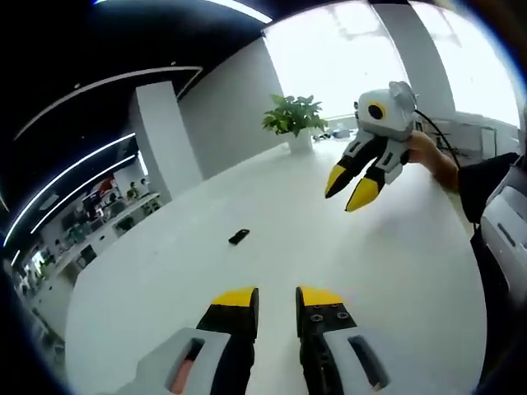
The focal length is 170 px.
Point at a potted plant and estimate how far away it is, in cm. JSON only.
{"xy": [294, 115], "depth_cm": 86.3}
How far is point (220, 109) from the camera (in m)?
2.681
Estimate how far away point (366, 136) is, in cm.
21.8
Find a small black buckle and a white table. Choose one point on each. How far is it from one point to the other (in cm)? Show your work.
Small black buckle: pixel (239, 236), depth ≈ 31.1 cm
White table: pixel (272, 189), depth ≈ 49.8 cm
Offset in the image plane ≈ 12.0 cm
Depth offset = 49.8 - 31.1 = 18.7 cm
Straight-line distance = sqrt(offset in the image plane^2 + depth offset^2) = sqrt(12.0^2 + 18.7^2) = 22.2 cm
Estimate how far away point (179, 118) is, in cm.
252.6
